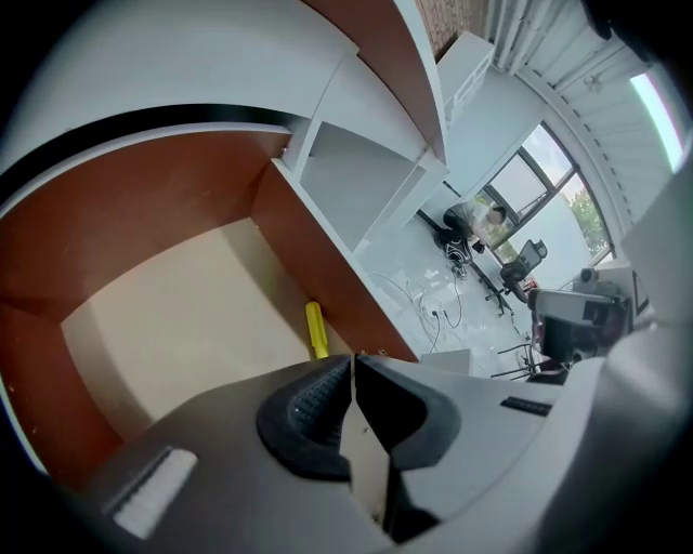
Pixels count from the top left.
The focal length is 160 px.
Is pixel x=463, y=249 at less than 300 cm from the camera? Yes.
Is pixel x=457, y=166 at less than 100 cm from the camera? No.
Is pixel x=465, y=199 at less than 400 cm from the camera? Yes.
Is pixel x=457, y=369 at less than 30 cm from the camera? Yes.
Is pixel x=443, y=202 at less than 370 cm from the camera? Yes.
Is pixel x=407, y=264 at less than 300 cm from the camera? Yes.
